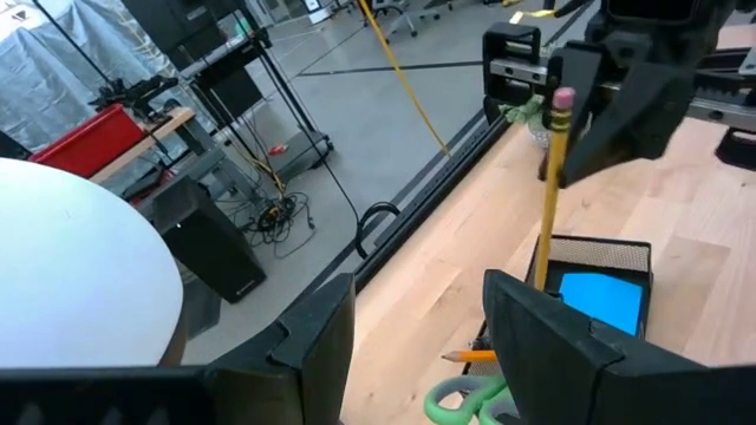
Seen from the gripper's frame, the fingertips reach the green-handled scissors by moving 5.8 centimetres to the right, 13.8 centimetres down and 9.1 centimetres forward.
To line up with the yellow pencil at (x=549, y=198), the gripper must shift right.
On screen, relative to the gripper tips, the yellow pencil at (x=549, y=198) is higher.
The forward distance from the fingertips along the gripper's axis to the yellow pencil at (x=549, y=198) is 10.5 centimetres.
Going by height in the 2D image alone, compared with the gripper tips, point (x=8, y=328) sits lower.
